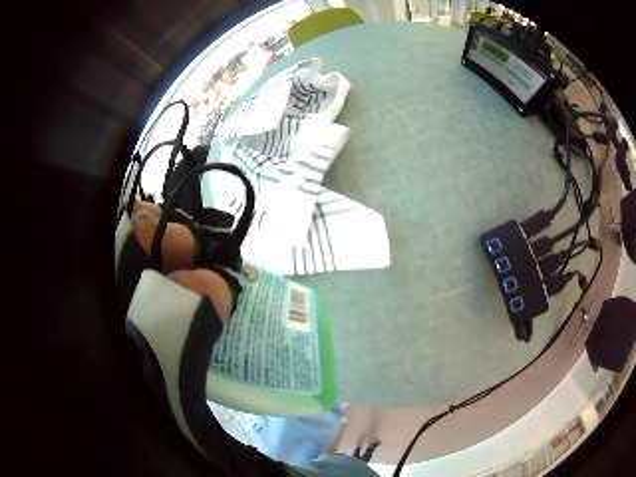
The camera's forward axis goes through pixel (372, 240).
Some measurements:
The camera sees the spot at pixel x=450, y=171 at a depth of 5.4 inches.
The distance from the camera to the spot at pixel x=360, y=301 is 6.7 inches.
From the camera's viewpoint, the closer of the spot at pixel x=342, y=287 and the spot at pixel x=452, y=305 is the spot at pixel x=452, y=305.
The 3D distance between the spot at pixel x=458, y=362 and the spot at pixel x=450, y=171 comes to 8.6 inches.
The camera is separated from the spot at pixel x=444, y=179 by 5.5 inches.
